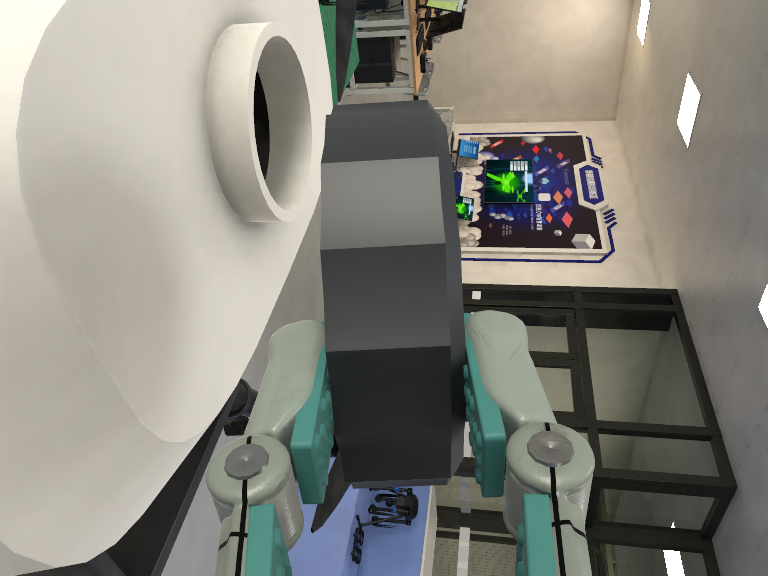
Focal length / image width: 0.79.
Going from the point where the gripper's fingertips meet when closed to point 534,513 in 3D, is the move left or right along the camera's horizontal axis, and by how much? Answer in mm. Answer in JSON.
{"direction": "right", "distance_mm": 18}

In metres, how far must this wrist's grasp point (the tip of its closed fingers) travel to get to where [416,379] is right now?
0.009

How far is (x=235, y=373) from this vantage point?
250mm

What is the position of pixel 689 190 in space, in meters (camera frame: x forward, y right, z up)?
(6.083, 3.039, 0.970)

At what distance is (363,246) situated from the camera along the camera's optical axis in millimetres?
108

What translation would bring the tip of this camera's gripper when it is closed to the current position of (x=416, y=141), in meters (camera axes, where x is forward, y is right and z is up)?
(0.001, 0.004, 0.047)

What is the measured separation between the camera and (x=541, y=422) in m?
0.096

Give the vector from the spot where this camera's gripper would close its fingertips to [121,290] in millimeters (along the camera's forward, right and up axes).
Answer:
(54, -77, 17)

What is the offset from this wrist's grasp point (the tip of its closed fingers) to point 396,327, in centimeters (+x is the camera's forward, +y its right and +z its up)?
(-1.1, -0.1, 1.1)

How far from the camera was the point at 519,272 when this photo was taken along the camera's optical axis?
746.6 centimetres

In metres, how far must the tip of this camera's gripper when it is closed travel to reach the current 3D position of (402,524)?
5.047

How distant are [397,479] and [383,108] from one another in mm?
81

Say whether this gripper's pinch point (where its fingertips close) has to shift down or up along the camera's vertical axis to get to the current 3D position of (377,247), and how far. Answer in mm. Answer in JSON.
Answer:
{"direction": "up", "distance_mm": 25}

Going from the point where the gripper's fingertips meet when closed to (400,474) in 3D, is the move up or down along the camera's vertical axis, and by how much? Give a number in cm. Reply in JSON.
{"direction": "down", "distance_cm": 2.0}

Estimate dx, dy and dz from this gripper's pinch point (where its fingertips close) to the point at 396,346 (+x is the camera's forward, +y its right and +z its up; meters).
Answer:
(-0.011, -0.001, 0.008)

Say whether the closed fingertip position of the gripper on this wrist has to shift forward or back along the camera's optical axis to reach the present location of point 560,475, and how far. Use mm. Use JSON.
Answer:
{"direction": "back", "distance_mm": 32}

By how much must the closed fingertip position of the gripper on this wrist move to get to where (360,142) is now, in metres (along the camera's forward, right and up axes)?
(0.003, -0.008, 0.047)

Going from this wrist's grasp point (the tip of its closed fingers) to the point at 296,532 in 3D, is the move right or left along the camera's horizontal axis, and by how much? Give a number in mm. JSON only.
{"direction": "left", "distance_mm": 17}

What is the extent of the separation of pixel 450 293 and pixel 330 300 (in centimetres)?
2.1

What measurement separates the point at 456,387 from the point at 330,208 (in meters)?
0.040
